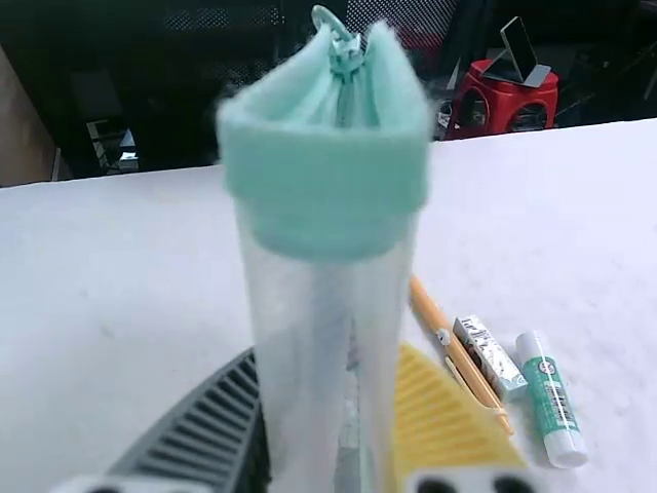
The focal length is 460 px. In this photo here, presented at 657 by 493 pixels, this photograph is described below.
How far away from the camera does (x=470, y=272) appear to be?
1.204ft

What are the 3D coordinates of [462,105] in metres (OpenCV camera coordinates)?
(0.483, -0.518, 1.690)

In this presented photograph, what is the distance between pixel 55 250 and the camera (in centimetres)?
37.1

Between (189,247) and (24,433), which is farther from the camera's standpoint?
(189,247)

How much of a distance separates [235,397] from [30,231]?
0.343 meters

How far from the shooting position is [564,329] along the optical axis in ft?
1.066

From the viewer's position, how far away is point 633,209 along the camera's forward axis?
0.443m

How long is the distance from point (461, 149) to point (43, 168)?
1.067m

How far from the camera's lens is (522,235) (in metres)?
0.406

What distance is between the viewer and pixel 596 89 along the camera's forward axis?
1.901 m

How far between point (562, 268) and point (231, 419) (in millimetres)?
331

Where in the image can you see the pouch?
(323, 205)

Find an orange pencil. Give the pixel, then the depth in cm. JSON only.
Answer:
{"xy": [453, 349], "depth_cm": 29.9}

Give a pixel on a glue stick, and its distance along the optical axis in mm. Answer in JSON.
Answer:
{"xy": [550, 396], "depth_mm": 264}

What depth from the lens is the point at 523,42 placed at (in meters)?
1.514

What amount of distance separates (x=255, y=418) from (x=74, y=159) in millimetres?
1476

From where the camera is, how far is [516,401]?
0.906 feet

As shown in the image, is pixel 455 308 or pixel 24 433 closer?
pixel 24 433

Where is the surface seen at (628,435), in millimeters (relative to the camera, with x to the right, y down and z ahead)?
(172, 108, 266)

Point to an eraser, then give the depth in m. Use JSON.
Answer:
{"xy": [491, 356], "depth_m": 0.289}

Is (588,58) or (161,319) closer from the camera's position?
(161,319)
